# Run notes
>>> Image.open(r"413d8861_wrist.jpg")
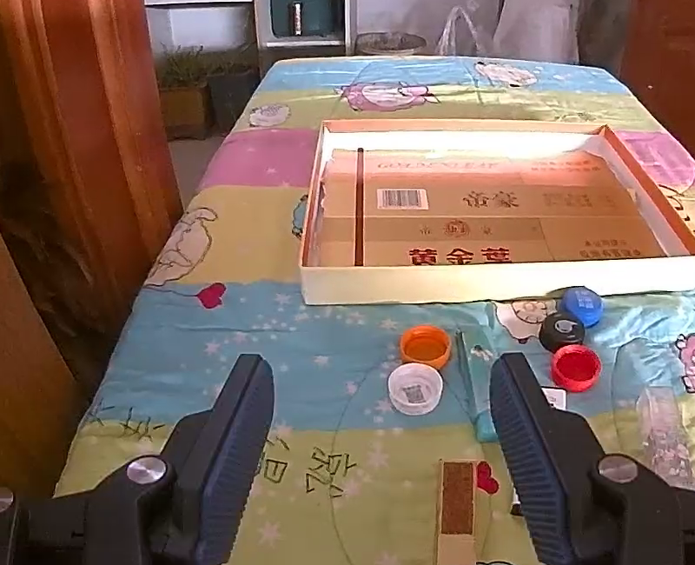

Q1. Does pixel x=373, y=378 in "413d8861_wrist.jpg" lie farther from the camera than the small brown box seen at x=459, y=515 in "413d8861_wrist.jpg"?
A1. Yes.

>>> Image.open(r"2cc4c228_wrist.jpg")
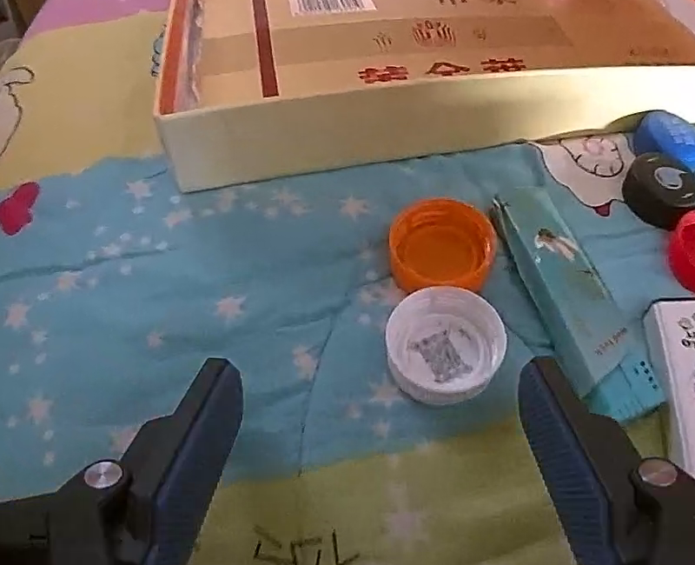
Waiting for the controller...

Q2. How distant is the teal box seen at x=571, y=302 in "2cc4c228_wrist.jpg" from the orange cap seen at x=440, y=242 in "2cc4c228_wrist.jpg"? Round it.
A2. 4 centimetres.

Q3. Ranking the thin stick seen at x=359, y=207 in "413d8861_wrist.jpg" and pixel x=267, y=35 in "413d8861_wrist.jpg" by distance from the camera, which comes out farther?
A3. Pixel x=267, y=35 in "413d8861_wrist.jpg".

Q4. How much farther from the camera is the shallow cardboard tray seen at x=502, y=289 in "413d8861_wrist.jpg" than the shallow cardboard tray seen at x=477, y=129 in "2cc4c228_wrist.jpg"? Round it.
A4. 17 centimetres.

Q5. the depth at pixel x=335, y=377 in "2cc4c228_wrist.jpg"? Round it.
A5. 14 centimetres.

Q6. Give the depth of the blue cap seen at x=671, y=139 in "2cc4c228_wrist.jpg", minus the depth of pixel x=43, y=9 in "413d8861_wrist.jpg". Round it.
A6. -7 centimetres.

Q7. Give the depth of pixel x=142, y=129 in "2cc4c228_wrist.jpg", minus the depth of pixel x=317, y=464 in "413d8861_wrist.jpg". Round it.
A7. -8 centimetres.

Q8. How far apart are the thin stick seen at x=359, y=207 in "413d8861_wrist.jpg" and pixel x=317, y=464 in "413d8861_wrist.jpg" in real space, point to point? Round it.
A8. 23 centimetres.

